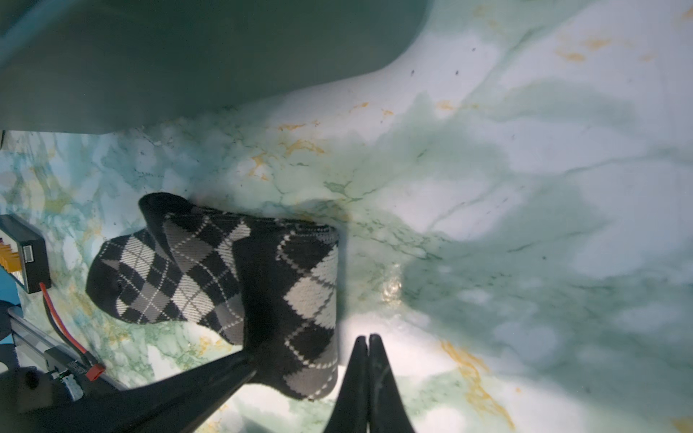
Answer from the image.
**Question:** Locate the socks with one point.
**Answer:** (224, 276)

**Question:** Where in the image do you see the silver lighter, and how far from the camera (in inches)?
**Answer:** I can't tell, because I don't see any silver lighter.

